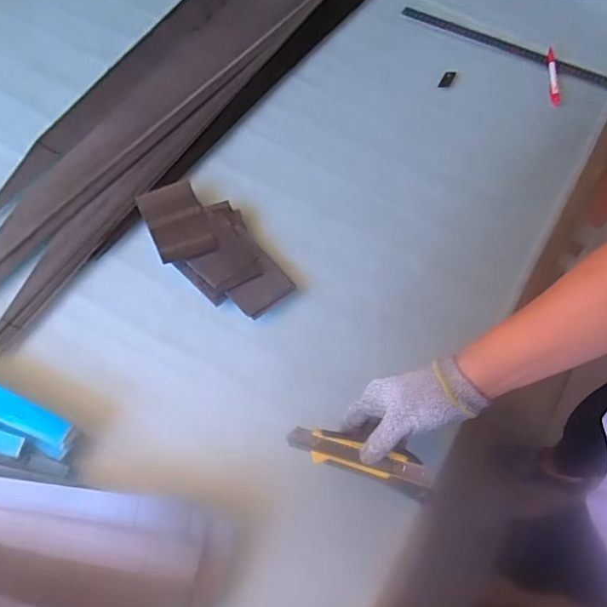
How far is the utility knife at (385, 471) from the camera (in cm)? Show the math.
Edge pixels: (289, 433), (433, 485)
Actual span across the view ≈ 14.9 cm
Span in the image = √((433 - 289)² + (485 - 433)²) = 153 px
Focal length ≈ 490 px
Depth = focal length · actual span / span in the image = 490 · 14.9 / 153 = 47.7 cm
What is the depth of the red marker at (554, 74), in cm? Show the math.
Edge pixels: (551, 48), (556, 106)
Actual span across the view ≈ 9.8 cm
Span in the image = √((556 - 551)² + (106 - 48)²) = 58 px
Depth = focal length · actual span / span in the image = 490 · 9.8 / 58 = 82.8 cm
